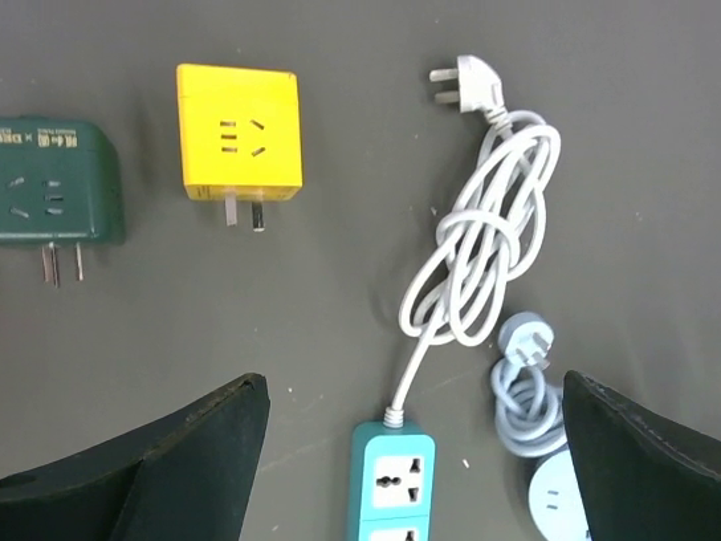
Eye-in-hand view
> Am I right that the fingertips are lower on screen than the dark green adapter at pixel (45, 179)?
Yes.
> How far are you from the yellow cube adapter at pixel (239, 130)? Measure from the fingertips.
My estimate: 18.3 cm.
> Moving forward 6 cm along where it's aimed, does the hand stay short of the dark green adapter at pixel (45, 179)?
Yes.
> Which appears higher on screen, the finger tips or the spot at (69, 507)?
The finger tips are higher in the camera image.
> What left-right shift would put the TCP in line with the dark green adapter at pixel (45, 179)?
17.0 cm to the left or so.
